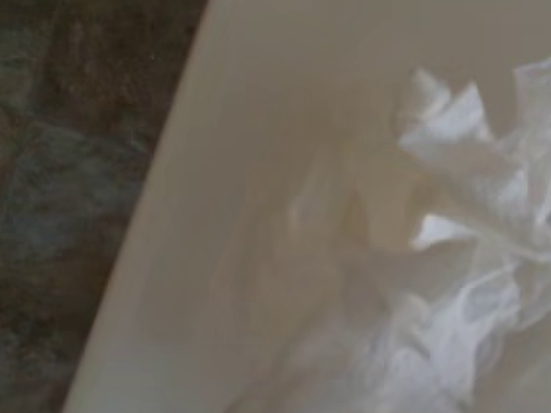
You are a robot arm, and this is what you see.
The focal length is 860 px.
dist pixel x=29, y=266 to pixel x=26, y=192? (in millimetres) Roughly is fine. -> roughly 90 mm
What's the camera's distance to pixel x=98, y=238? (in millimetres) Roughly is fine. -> roughly 1015 mm
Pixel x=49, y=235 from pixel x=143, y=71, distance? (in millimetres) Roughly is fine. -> roughly 220 mm
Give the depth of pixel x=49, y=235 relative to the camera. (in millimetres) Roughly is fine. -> roughly 1015 mm
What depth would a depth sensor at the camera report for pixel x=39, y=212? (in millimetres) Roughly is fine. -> roughly 1007 mm
